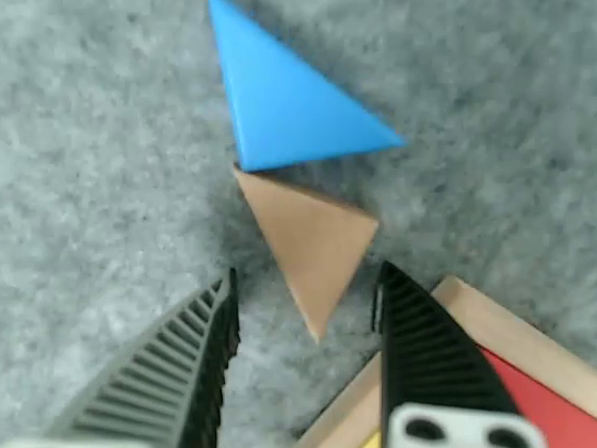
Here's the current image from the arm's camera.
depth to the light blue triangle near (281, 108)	9.5 cm.
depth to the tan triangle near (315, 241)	10.6 cm.
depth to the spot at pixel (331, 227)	10.5 cm.
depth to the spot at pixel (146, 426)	7.7 cm.
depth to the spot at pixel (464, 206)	11.6 cm.
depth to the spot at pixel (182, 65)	9.9 cm.
